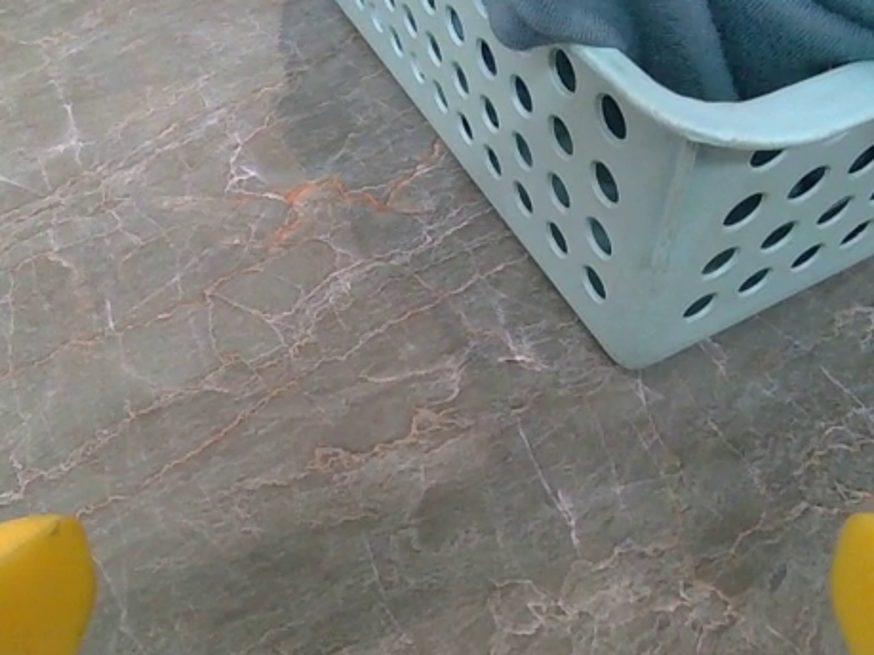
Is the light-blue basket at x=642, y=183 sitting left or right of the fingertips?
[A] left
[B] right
B
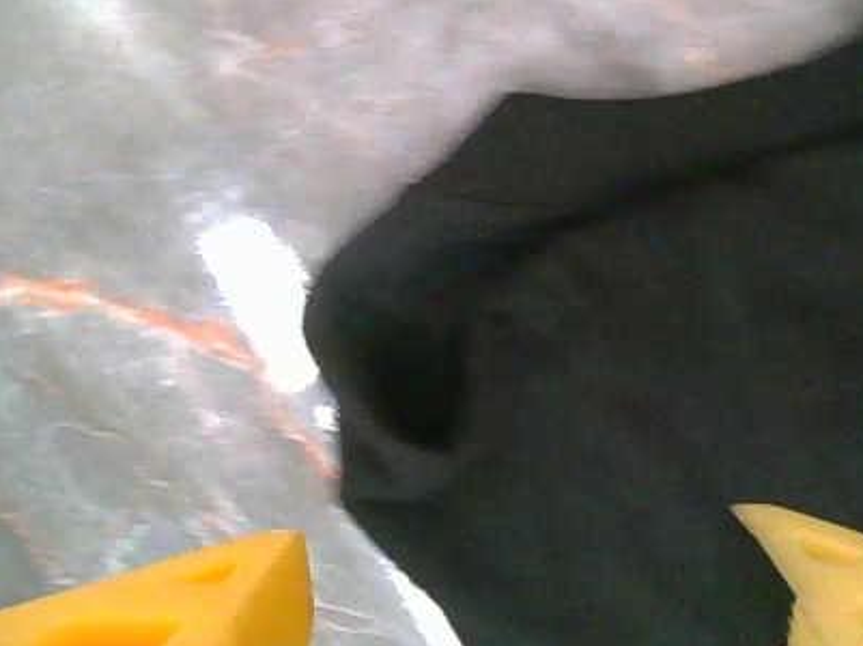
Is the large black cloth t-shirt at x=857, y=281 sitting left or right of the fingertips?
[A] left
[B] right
B
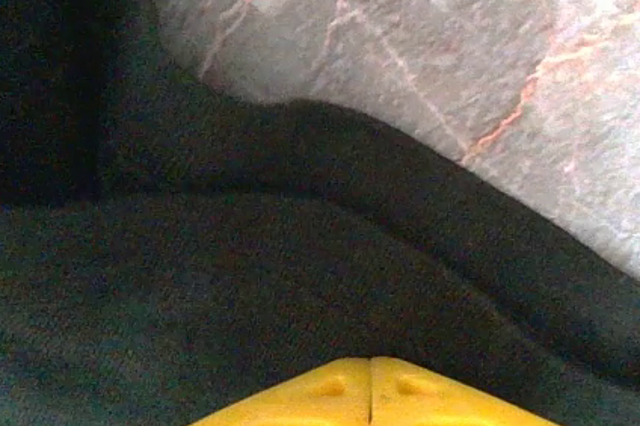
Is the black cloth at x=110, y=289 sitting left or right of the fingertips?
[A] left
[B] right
A
